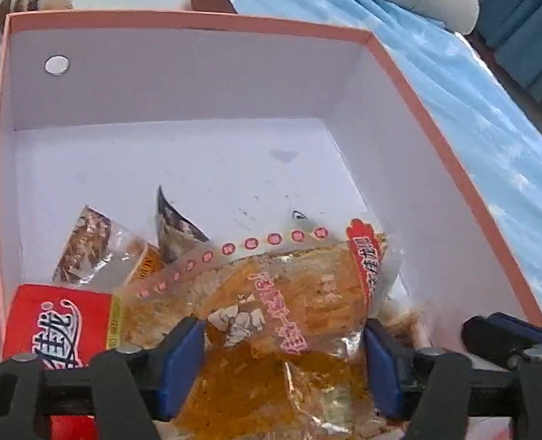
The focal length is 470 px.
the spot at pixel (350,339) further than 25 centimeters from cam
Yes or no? No.
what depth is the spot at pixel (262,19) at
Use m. 0.346 meters.
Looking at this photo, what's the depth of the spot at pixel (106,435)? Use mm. 67 millimeters.
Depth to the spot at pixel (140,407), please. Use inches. 3.0 inches.
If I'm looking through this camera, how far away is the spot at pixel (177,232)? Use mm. 277 millimeters.
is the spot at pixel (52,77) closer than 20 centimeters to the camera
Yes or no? No.
